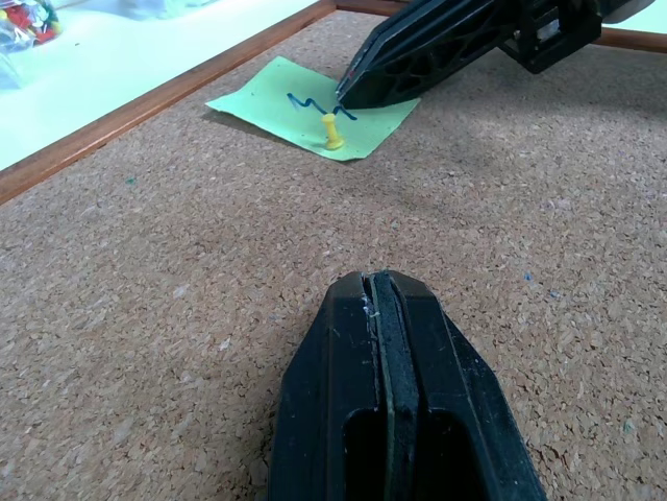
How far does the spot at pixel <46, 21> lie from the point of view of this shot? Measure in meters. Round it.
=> Maybe 0.31 m.
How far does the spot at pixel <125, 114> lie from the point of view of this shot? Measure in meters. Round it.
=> Maybe 0.19 m.
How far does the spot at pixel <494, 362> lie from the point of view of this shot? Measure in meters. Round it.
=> Maybe 0.10 m.
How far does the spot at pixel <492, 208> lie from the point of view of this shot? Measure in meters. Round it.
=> Maybe 0.13 m.
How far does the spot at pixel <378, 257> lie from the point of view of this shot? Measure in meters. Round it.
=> Maybe 0.12 m.
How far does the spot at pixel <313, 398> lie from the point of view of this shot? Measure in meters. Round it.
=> Maybe 0.07 m.
